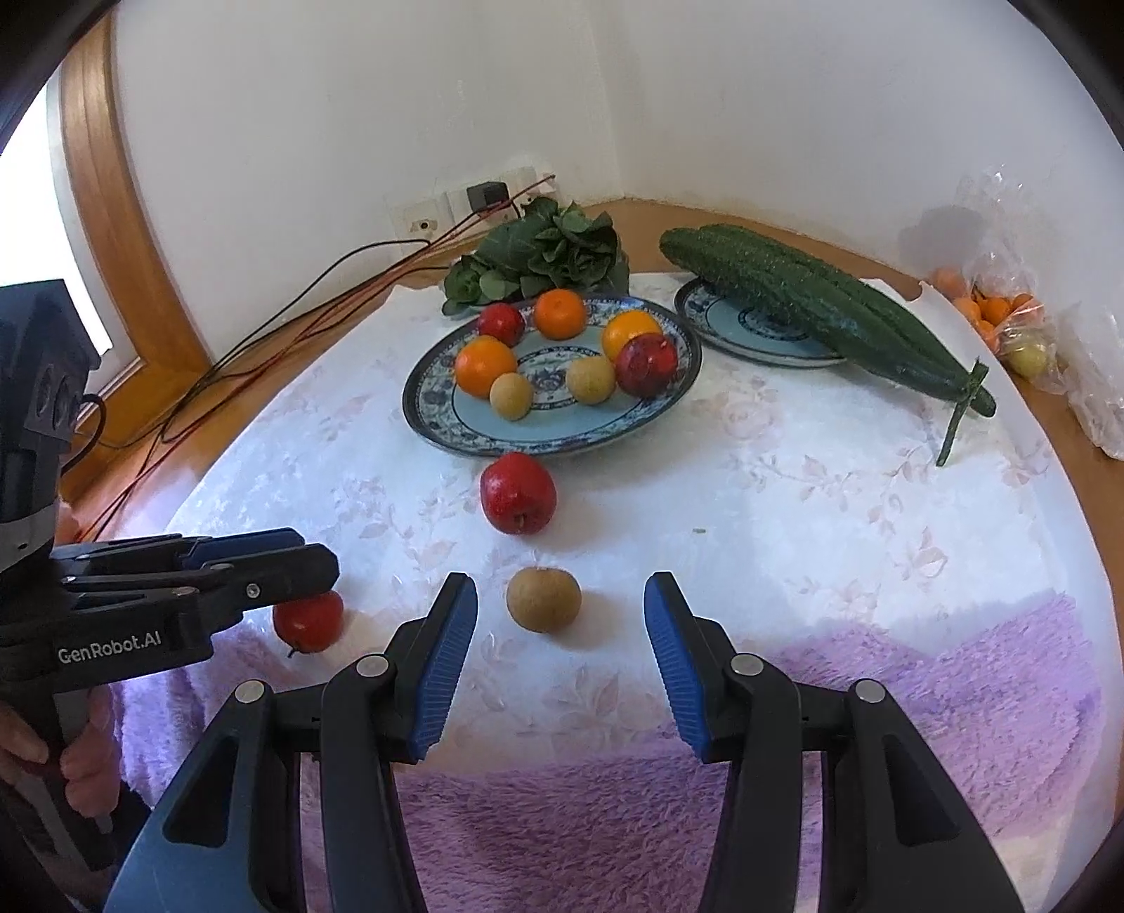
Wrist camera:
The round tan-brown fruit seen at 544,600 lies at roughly 13.6 centimeters from the camera.
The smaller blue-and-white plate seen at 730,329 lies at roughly 26.6 centimeters from the camera.
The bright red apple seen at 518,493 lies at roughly 16.3 centimeters from the camera.
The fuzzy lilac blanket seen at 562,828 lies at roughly 7.8 centimeters from the camera.
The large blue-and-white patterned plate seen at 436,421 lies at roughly 23.2 centimeters from the camera.
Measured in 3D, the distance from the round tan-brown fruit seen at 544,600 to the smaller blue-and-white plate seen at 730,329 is 22.3 centimeters.
